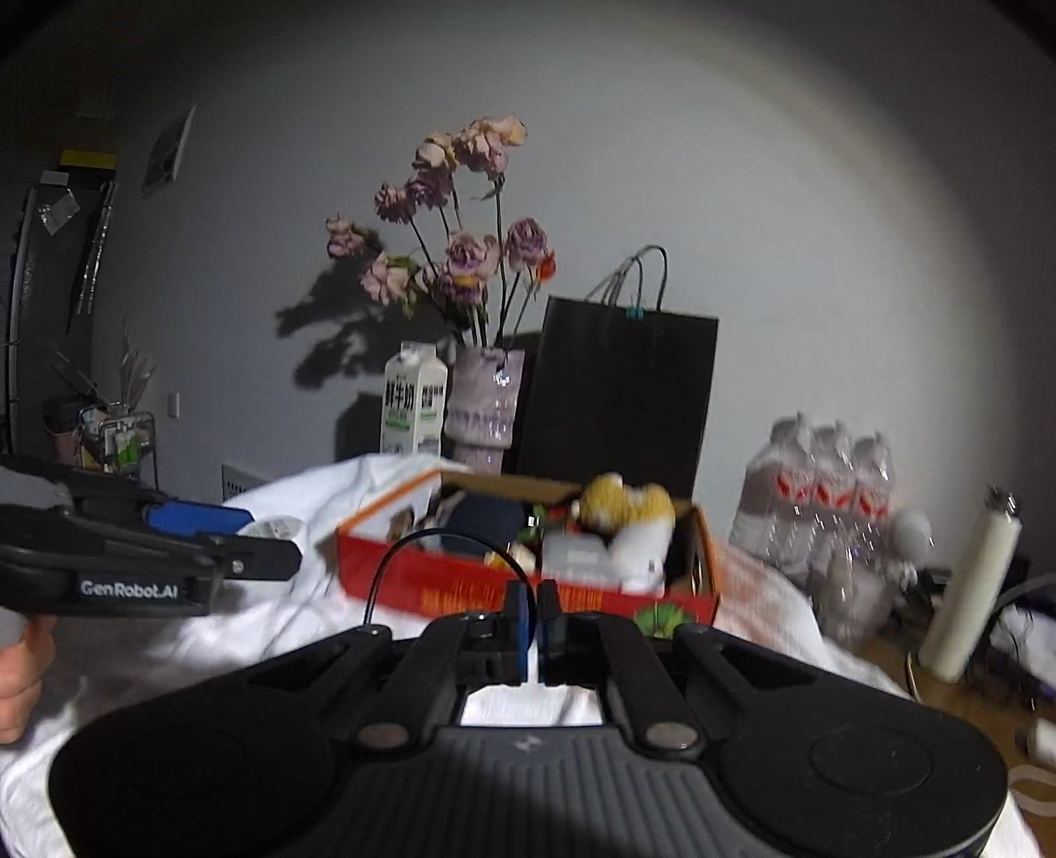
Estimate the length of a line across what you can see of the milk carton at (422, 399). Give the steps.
Physical size ≈ 9.3 cm
Edges: (384, 396), (444, 401)
Size in the image = √((444 − 384)² + (401 − 396)²) = 60 px
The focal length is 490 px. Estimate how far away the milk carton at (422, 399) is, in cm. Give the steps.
Depth = focal length × physical size / size in the image = 490 × 9.3 / 60 = 76.0 cm
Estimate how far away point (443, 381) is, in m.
0.74
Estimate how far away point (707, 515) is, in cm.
72.4
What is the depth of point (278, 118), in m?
0.96
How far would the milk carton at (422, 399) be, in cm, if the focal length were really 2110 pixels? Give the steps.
Depth = focal length × physical size / size in the image = 2110 × 9.3 / 60 = 327.1 cm
